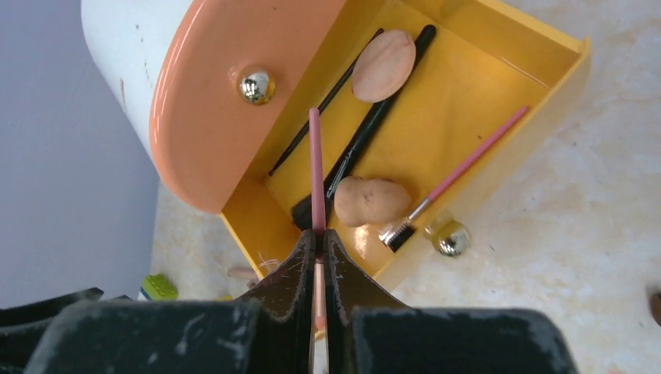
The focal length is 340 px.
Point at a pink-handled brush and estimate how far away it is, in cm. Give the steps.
Position in the image: (395, 233)
Edge pixels: (384, 244), (518, 110)
Size in pixels = √((518 − 384)² + (244 − 110)²) = 190 px
Real size ≈ 12.8 cm
Distance from the camera = focal length × real size ÷ size in pixels = 340 × 12.8 ÷ 190 = 22.9 cm
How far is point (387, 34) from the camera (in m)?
0.252
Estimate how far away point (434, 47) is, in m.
0.249
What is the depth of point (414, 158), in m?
0.254
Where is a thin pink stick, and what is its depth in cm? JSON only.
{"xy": [315, 210], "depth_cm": 15.2}
